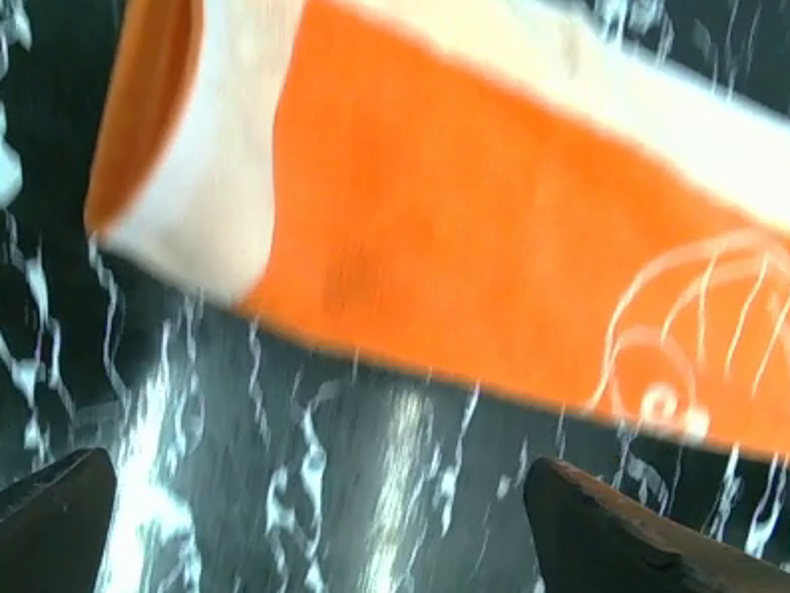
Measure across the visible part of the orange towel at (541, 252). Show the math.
Actual size: about 16.9 cm
Edges: (504, 395), (597, 39)
Size in pixels = sqrt((597 - 504)^2 + (395 - 39)^2) = 368 px
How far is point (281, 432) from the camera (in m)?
0.31
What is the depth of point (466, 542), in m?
0.35
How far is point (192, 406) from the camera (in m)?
0.29
